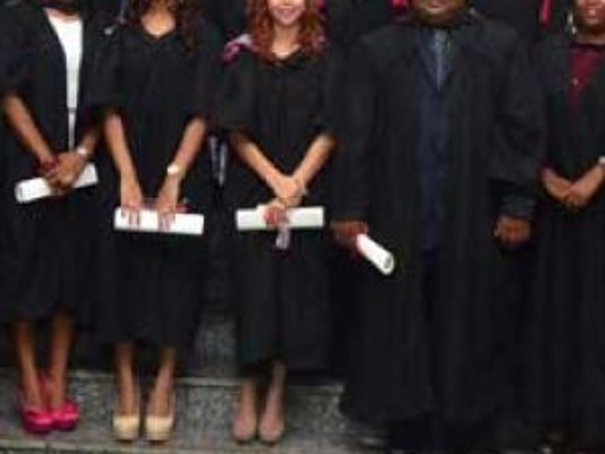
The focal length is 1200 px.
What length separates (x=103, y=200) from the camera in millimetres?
3806

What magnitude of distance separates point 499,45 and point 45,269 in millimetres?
1578

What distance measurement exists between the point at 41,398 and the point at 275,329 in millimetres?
834

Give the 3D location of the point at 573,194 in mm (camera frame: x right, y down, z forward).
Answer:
(816, -98, 3603)

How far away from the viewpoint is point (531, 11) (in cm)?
405

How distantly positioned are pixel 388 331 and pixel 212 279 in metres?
0.93

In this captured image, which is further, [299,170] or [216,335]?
[216,335]

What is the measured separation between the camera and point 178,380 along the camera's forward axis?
4.05 metres

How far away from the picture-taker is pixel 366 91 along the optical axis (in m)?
3.67

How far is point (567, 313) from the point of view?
12.2ft

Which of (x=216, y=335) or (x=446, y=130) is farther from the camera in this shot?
(x=216, y=335)

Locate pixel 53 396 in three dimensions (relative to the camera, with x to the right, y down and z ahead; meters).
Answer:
(-0.81, 0.55, 3.95)

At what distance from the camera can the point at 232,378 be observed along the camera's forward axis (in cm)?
407

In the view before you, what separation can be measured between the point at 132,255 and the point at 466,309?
1.06m

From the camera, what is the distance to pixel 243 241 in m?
3.73

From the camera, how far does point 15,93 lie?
3707 mm

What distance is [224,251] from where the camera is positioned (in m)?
4.15

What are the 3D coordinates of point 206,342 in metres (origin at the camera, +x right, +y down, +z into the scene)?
(-0.34, 0.41, 4.34)

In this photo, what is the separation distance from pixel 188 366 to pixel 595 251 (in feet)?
4.81

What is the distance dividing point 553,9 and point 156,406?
6.17 ft
